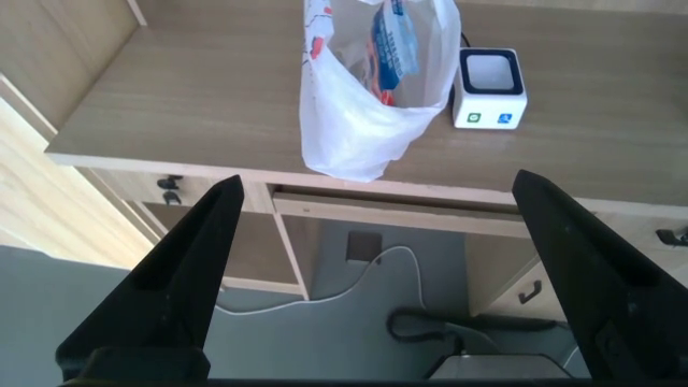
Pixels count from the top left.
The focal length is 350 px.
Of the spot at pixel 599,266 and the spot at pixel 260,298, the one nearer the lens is the spot at pixel 599,266.
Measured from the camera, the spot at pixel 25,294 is 46.0 in away.
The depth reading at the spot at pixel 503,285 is 32.3 in.
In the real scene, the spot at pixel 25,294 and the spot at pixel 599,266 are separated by 62.4 in, point to point.
